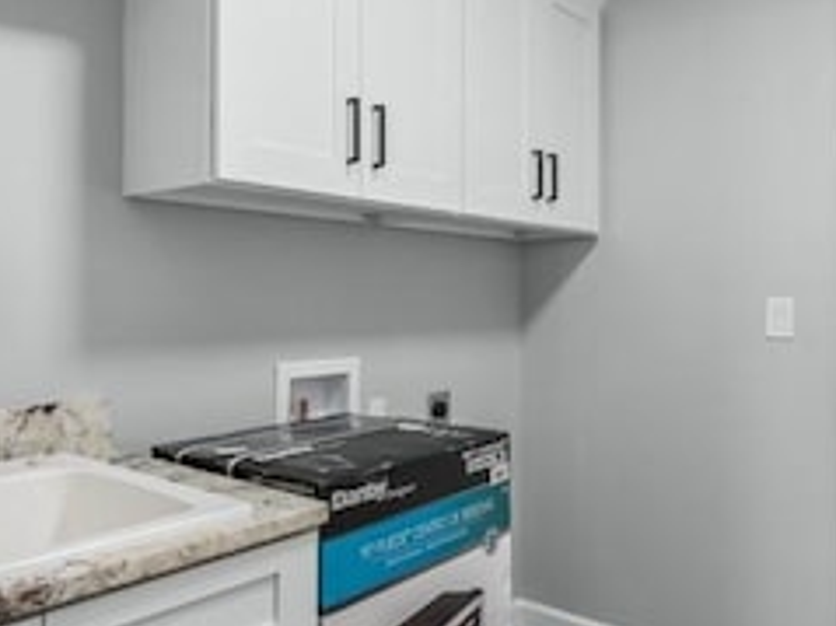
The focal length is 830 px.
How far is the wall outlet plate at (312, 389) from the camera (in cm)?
218.8
